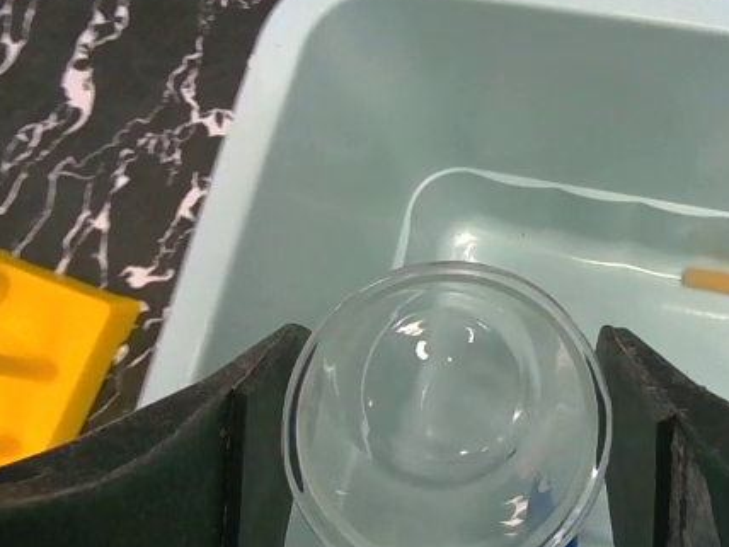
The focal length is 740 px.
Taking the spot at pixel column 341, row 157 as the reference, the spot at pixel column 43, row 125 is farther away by 16.9 centimeters.
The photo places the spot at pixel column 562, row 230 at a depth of 28.7 centimeters.
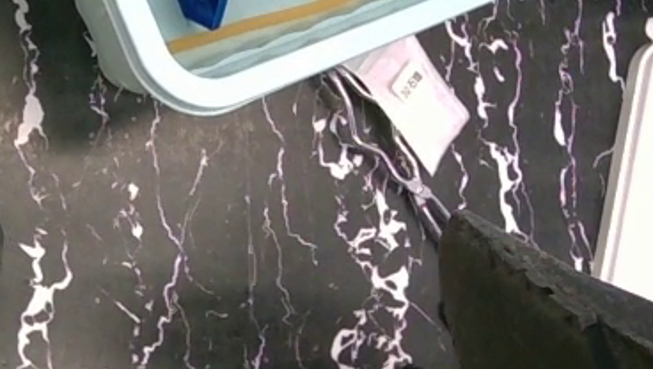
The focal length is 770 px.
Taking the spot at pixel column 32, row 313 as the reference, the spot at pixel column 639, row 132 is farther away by 20.3 centimeters.
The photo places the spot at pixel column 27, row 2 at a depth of 39.1 centimeters.
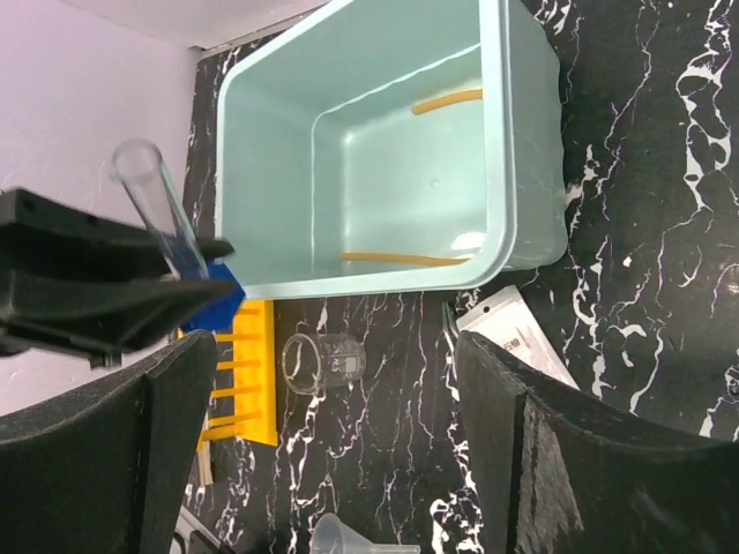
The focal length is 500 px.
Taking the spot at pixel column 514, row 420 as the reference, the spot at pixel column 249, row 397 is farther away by 52.9 centimeters.
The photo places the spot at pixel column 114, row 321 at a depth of 28.0 centimeters.
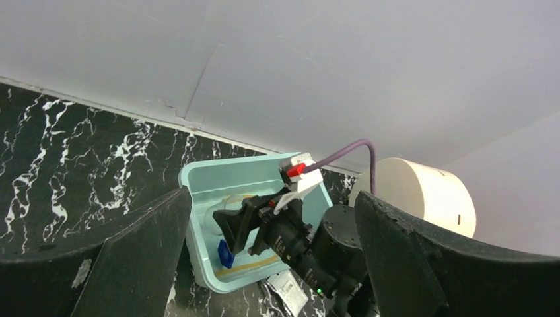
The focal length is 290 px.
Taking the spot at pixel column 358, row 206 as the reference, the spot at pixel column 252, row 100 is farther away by 50.3 centimeters.
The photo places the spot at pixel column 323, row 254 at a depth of 31.9 centimeters.
